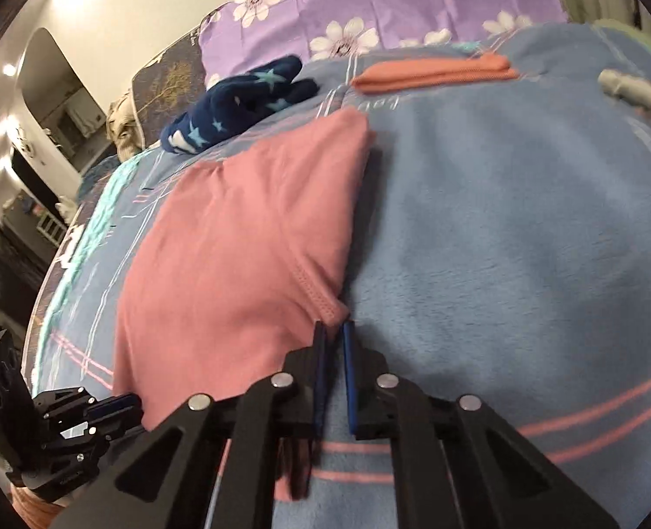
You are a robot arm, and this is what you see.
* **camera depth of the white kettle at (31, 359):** not in this picture
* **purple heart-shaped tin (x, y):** not in the image
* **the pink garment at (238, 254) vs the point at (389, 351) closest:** the point at (389, 351)
